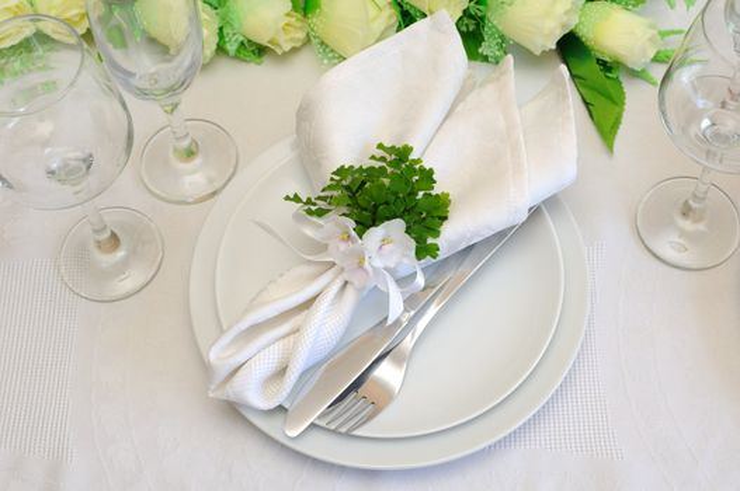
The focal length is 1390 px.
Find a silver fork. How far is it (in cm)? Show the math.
Pixel: (396, 358)
Endpoints: (337, 431), (531, 209)
Span in pixels = sqrt((531 - 337)^2 + (431 - 209)^2) = 295 px
Actual span: about 19.1 cm
Depth = focal length * actual span / span in pixels = 1390 * 19.1 / 295 = 90.0 cm
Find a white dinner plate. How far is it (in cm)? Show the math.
Pixel: (400, 445)
Endpoints: (190, 296), (555, 386)
Span in pixels = sqrt((555 - 190)^2 + (386 - 296)^2) = 376 px
Actual span: about 24.4 cm
Depth = focal length * actual span / span in pixels = 1390 * 24.4 / 376 = 90.2 cm
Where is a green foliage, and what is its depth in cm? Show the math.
Pixel: (385, 197)
Endpoints: (287, 195), (448, 208)
Span in pixels = sqrt((448 - 287)^2 + (208 - 195)^2) = 162 px
Actual span: about 10.6 cm
Depth = focal length * actual span / span in pixels = 1390 * 10.6 / 162 = 91.0 cm
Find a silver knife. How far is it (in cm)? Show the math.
Pixel: (385, 335)
Endpoints: (284, 425), (531, 212)
Span in pixels = sqrt((531 - 284)^2 + (425 - 212)^2) = 326 px
Actual span: about 21.2 cm
Depth = focal length * actual span / span in pixels = 1390 * 21.2 / 326 = 90.4 cm
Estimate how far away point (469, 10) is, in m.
1.066
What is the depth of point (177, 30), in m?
0.948
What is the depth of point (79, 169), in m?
0.910
